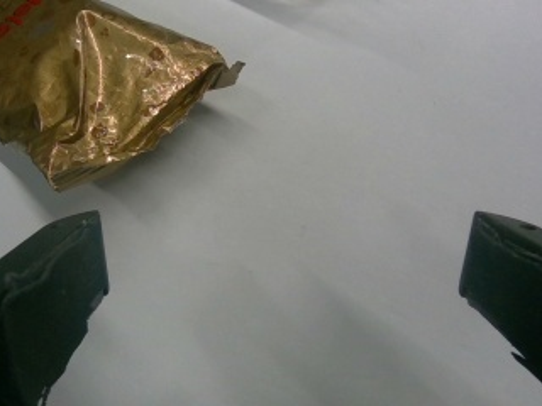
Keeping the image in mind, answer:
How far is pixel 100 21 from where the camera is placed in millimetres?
139

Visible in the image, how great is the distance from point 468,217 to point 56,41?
7.10 inches

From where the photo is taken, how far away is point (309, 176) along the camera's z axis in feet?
0.53

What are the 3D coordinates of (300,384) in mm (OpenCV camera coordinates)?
(9, 58, 118)

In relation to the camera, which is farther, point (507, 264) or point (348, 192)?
point (348, 192)

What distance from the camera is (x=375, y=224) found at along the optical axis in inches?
6.01

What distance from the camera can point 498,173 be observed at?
0.568 ft

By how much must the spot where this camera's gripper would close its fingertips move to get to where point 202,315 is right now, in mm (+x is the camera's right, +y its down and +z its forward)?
(-26, 33, 14)

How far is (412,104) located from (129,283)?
0.16 metres

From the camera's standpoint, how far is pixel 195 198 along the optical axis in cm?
15.0

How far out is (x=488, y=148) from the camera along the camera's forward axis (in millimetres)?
181

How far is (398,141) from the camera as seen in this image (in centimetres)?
17.7

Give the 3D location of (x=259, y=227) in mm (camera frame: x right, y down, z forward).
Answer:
(-5, 10, 146)

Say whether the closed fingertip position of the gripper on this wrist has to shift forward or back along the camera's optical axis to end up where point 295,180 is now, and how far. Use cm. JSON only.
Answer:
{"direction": "forward", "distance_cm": 4.7}

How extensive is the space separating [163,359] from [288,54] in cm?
16.3

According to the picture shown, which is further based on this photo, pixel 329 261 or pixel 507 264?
pixel 329 261

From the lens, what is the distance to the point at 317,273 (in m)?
0.14

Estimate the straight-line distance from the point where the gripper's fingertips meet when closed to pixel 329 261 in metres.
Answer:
0.04

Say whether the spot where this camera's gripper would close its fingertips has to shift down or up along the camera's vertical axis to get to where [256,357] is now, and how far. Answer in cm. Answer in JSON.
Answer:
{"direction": "down", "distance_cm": 4.5}

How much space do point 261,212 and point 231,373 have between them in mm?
61

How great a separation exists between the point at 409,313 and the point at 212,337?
0.07 m

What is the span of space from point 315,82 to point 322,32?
0.141 feet

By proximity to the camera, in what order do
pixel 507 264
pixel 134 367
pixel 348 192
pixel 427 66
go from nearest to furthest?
pixel 507 264 → pixel 134 367 → pixel 348 192 → pixel 427 66

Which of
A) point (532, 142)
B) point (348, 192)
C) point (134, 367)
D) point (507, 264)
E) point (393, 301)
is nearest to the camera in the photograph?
point (507, 264)

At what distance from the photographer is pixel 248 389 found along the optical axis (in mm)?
116

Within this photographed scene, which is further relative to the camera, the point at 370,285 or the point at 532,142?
the point at 532,142

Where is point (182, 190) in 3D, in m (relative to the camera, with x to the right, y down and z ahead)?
(-0.037, -0.005, 0.152)
